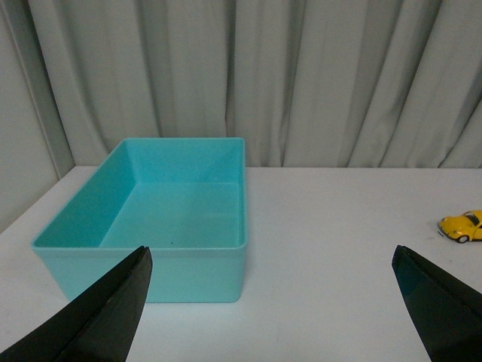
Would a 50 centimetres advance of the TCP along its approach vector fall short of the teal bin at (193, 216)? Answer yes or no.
no
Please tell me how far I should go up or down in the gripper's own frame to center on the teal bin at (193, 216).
down: 24.5 centimetres
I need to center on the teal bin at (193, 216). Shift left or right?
left
